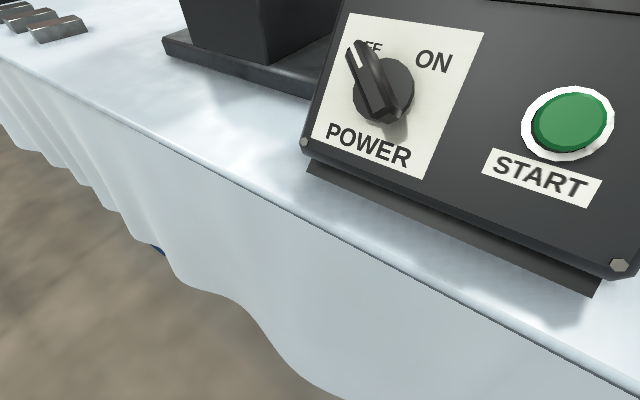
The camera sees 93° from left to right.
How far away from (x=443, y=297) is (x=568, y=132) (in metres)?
0.094

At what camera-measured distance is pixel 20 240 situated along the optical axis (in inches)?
51.43

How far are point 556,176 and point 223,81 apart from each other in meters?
0.325

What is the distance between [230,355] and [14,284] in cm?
92.3

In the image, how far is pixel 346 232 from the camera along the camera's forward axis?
0.188 metres

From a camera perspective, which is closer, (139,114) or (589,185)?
(589,185)

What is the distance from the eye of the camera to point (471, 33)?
14.9 centimetres

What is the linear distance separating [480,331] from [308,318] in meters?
0.154

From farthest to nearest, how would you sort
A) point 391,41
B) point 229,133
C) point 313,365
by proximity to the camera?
point 313,365
point 229,133
point 391,41

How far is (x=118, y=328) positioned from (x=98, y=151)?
2.890 feet

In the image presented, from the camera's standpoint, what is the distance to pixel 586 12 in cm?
12.9

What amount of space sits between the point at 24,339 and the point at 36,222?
0.598m

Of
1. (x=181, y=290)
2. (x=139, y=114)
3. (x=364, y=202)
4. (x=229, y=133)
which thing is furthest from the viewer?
(x=181, y=290)

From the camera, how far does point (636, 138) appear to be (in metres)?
0.124

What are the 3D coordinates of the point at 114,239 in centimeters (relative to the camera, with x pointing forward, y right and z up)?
(128.6, -86.9, -16.7)

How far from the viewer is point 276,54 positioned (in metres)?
0.307

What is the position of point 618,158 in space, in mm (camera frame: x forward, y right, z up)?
(127, 124, 17)

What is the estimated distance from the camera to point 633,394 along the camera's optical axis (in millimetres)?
128

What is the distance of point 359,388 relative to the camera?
1.021 ft

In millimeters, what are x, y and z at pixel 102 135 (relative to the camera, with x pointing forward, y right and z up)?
(357, -255, 76)

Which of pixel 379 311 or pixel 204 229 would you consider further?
pixel 204 229

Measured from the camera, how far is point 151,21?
0.525 metres

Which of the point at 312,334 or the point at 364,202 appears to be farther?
the point at 312,334
